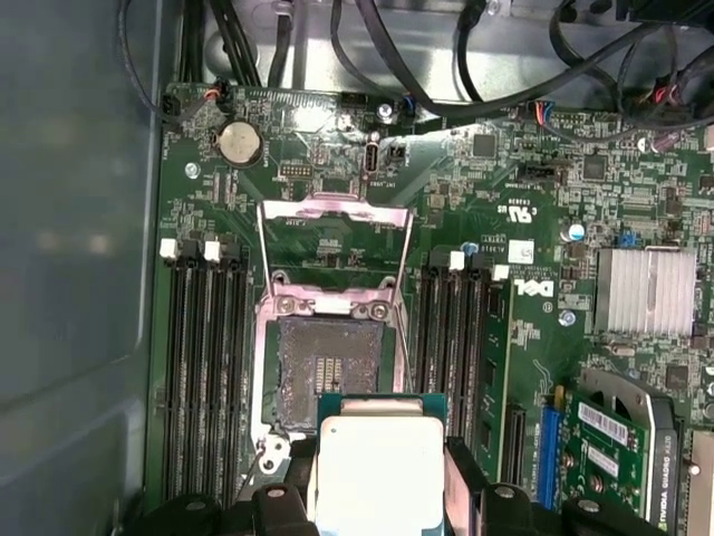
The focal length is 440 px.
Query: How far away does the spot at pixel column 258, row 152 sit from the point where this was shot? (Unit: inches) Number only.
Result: 8.6
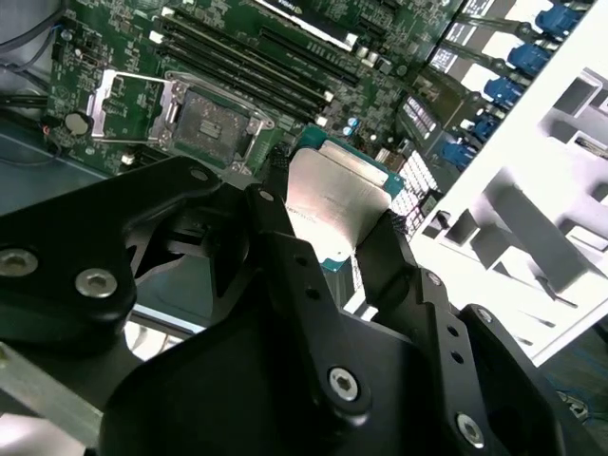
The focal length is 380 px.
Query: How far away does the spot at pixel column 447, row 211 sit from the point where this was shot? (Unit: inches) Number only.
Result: 8.5
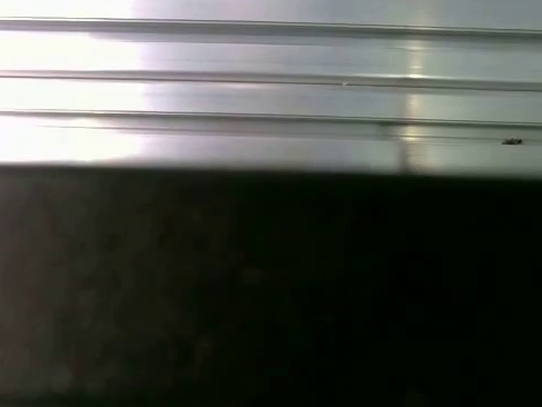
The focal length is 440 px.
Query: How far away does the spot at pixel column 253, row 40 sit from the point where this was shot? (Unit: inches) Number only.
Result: 7.6
